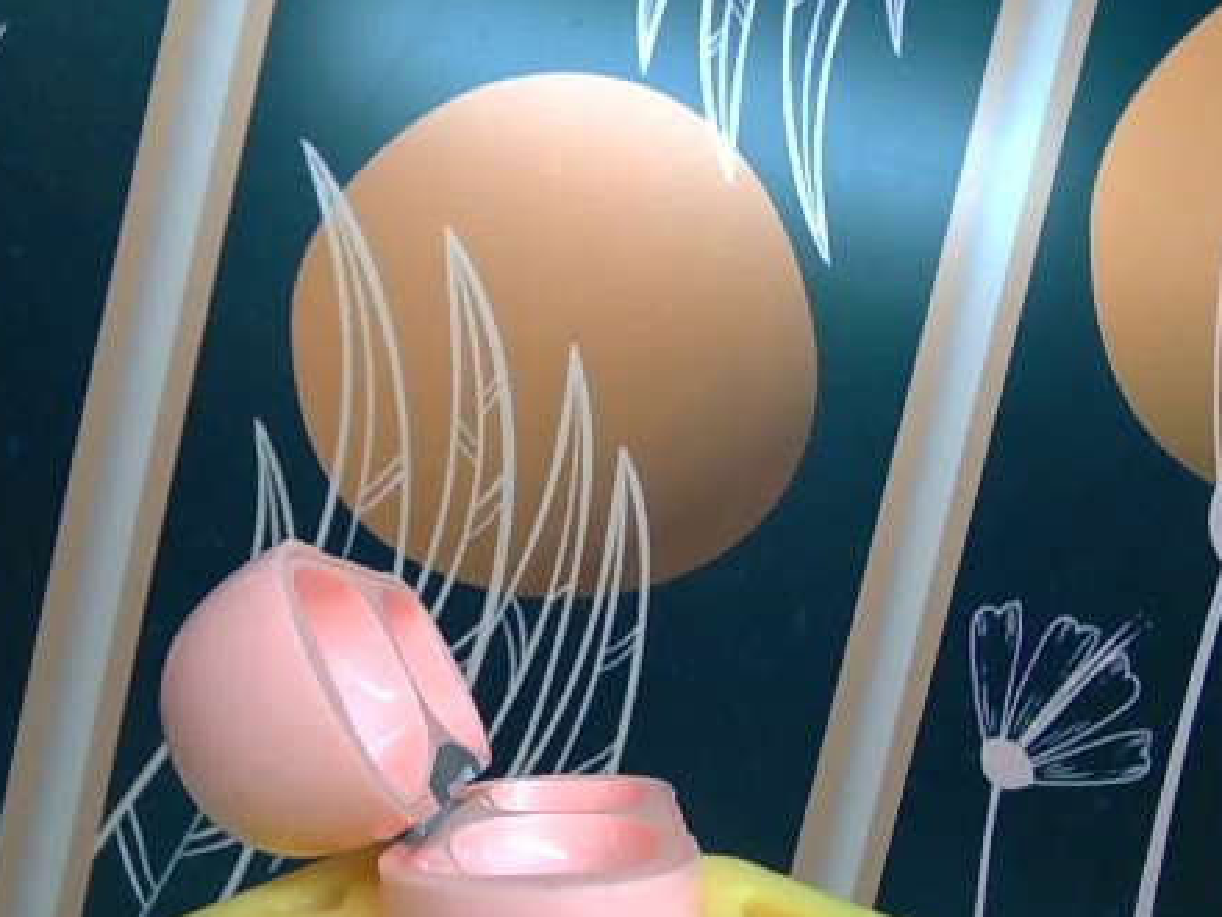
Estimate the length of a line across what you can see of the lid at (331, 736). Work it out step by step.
Real size: about 2.1 cm
Edges: (226, 578), (397, 835)
Size in the image = sqrt((397 - 226)^2 + (835 - 578)^2) = 309 px
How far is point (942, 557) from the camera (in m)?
0.502
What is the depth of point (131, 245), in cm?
46.1
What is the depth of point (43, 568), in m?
0.467
